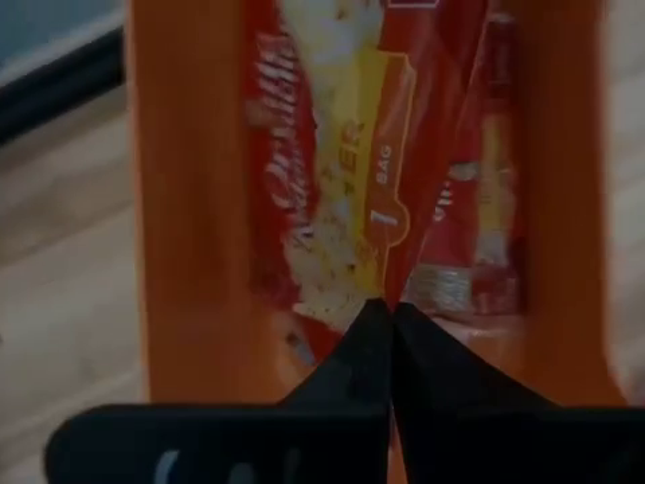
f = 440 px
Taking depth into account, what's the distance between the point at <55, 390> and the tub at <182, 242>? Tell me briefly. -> The distance from the point at <55, 390> to the tub at <182, 242> is 15.6 centimeters.
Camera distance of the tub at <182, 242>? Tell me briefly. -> From the lens, the tub at <182, 242> is about 17.8 centimeters away.
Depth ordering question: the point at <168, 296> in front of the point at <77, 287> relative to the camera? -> Yes.
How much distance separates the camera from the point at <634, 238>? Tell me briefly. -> The z-distance from the camera to the point at <634, 238> is 24.1 centimeters.
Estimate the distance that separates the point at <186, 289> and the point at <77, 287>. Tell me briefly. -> The point at <77, 287> lies at a distance from the point at <186, 289> of about 11.7 centimeters.
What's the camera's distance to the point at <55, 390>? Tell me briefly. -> The distance from the camera to the point at <55, 390> is 26.2 centimeters.
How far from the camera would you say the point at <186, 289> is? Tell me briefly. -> Seen from the camera, the point at <186, 289> lies at a depth of 18.0 centimeters.
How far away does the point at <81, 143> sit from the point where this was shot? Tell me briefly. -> The camera is separated from the point at <81, 143> by 25.6 centimeters.
